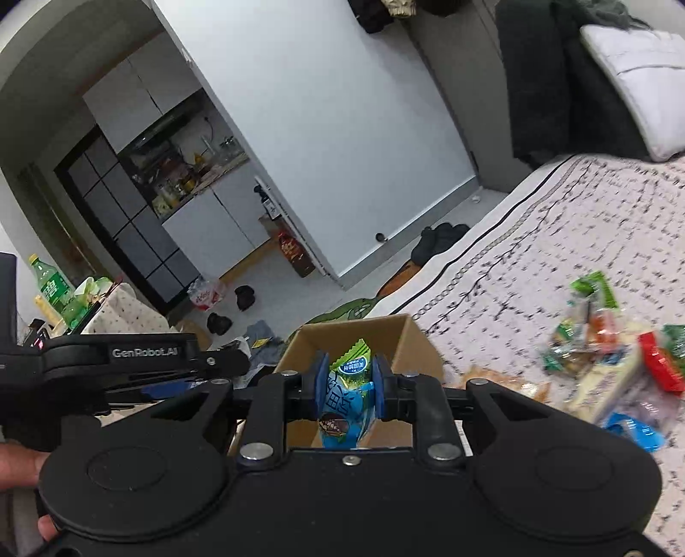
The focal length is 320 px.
> Need to know the nearer one: point (215, 85) or point (121, 239).
Point (215, 85)
> If you measured from the camera, how much farther would point (435, 171) be than point (624, 325)?
125 cm
> What is the true 3D distance from point (435, 171) to point (215, 85)?
109 cm
> What's the range from the camera to point (465, 70)?
110 cm
> Please report the distance between the lens and point (326, 234).
140 cm
> From point (465, 70), how far is point (624, 325)?
133 cm
> What is the true 3D distance from point (121, 239) to point (326, 234)?
236 cm
